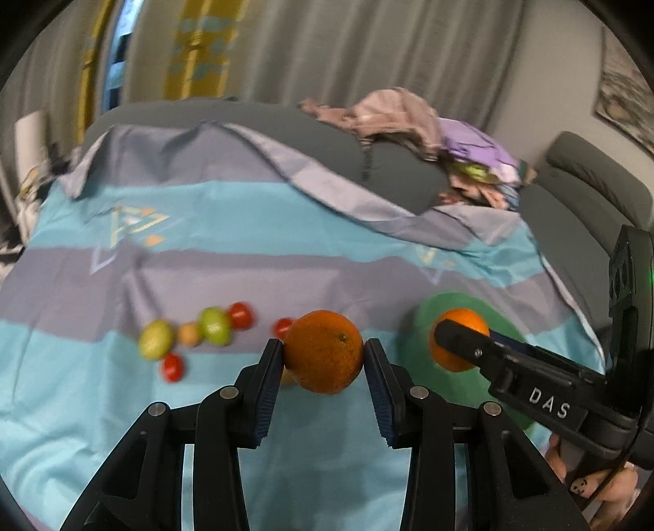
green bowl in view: Yes.
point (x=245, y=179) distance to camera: 20.0 inches.
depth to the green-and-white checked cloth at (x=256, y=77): Not found.
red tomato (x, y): (x=241, y=315)
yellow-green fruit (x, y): (x=155, y=345)
